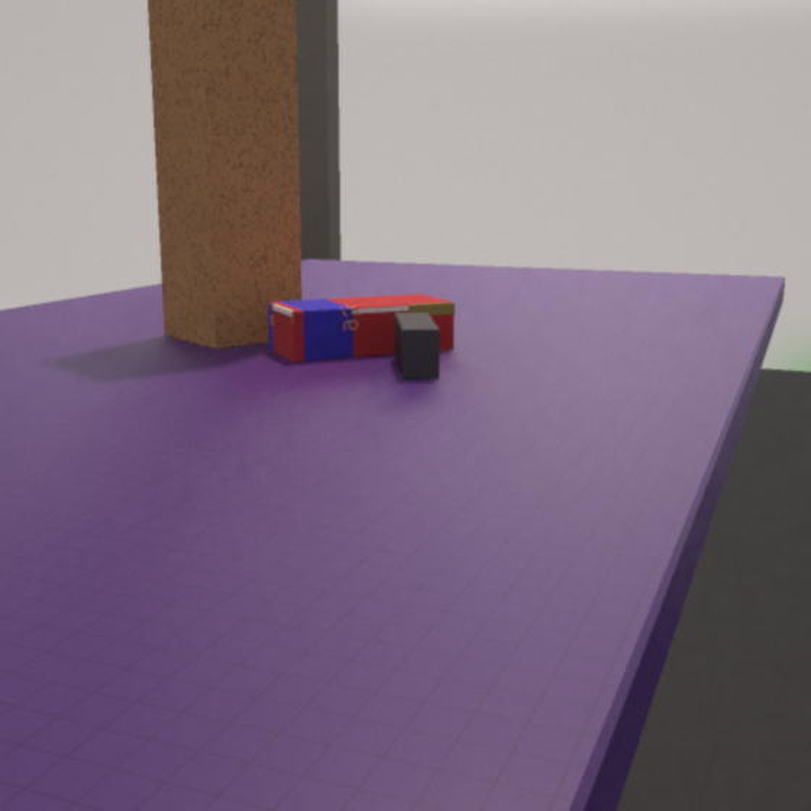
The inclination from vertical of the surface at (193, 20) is 0°.
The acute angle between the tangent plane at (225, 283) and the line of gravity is 0°.
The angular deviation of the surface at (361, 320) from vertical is 0°.
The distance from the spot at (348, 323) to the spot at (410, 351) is 79 millimetres.
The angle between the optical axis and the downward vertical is 77°.
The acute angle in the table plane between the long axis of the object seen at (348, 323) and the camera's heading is 65°.
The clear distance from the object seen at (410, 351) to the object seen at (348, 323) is 12 millimetres.
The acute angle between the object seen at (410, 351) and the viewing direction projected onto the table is 4°.
